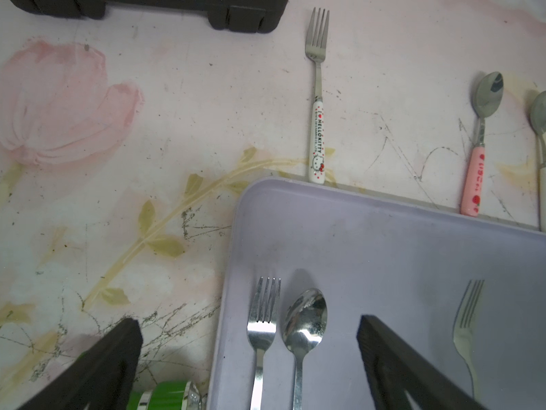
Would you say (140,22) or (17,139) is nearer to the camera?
(17,139)

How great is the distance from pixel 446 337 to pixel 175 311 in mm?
250

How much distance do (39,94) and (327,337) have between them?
309 mm

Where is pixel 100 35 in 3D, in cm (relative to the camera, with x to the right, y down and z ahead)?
(-15.8, -14.5, 19.1)

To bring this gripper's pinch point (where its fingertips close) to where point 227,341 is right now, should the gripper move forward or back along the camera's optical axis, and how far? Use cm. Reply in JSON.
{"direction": "forward", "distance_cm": 8.4}

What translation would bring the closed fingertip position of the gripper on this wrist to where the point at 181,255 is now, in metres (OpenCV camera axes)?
(-0.066, -0.010, 0.087)

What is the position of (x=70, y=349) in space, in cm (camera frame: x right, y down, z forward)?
(-14.5, 9.7, 15.2)

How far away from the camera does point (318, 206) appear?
0.221 m

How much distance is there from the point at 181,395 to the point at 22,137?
21.7 cm

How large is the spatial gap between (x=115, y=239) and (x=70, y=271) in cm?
3.7

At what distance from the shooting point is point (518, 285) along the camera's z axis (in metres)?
0.274

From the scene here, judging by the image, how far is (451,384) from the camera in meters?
0.068

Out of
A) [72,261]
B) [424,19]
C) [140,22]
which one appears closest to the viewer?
[72,261]

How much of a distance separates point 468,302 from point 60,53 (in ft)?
1.444

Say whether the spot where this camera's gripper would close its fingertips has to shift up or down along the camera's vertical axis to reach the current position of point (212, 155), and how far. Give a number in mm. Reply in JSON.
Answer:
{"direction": "up", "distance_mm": 91}

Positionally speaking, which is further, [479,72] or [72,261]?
[479,72]

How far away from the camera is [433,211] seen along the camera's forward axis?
0.248 m

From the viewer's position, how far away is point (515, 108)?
0.329 meters

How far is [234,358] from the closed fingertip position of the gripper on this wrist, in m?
0.107

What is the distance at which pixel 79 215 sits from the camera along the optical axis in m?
0.166

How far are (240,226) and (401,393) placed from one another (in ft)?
0.460

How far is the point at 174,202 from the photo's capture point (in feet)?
0.616

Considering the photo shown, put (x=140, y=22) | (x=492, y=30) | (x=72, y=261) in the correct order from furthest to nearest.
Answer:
(x=492, y=30) > (x=140, y=22) > (x=72, y=261)

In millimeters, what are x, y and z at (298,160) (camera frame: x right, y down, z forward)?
(23, -41, 228)

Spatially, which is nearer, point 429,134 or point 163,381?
point 163,381

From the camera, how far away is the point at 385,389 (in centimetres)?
8.7

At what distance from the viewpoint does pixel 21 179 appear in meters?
0.158
